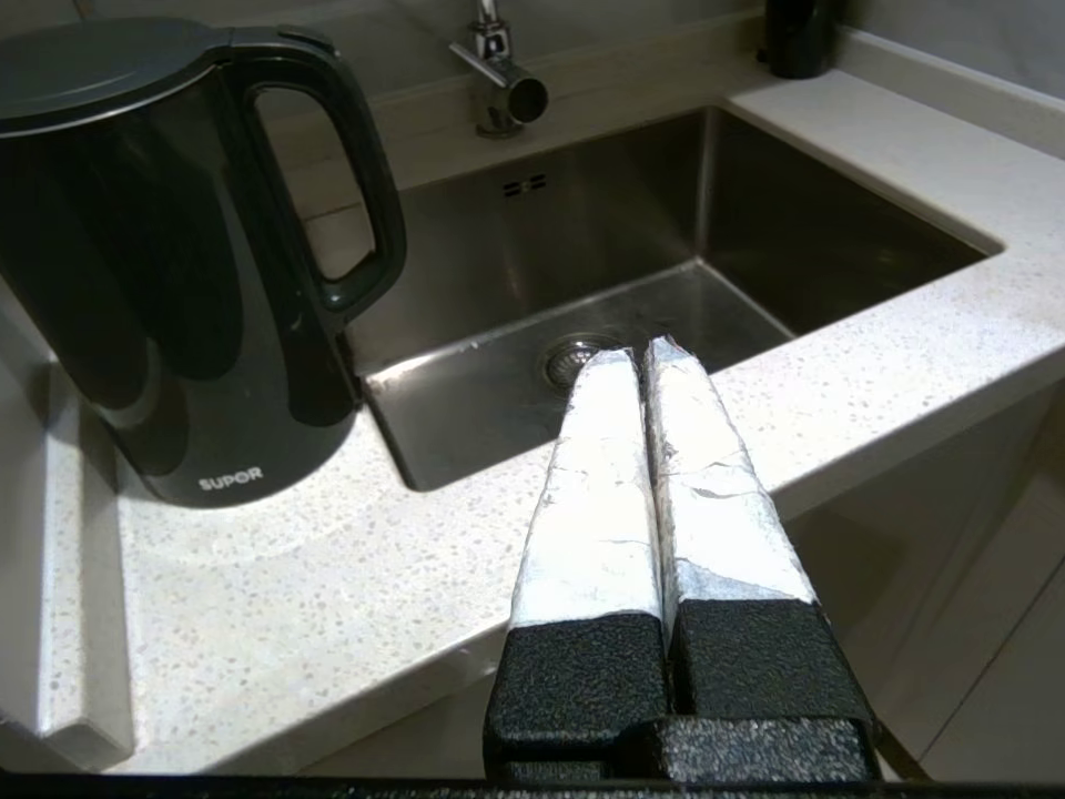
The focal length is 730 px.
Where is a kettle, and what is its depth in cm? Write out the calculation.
Pixel: (141, 255)
Endpoints: (38, 329), (356, 81)
Size in the image = √((356 − 38)² + (329 − 81)²) = 403 px
True size ≈ 18.6 cm
Depth = focal length × true size ÷ size in the image = 730 × 18.6 ÷ 403 = 33.7 cm
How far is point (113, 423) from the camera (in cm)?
37.4
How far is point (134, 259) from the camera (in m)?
0.315
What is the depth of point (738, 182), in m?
0.845
